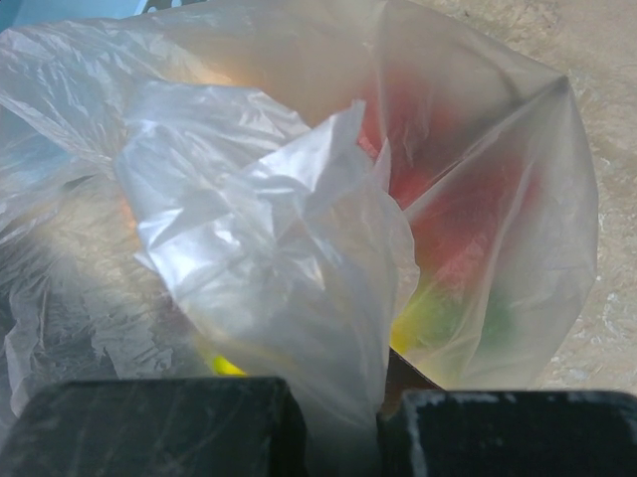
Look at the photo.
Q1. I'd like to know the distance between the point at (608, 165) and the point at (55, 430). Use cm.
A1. ~32.6 cm

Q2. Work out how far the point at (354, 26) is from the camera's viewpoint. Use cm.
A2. ~29.6 cm

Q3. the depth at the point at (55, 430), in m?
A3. ~0.033 m

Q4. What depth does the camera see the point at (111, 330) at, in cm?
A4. ~27.0 cm

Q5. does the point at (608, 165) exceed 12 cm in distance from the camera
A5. Yes

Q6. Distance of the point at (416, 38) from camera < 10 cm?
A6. No

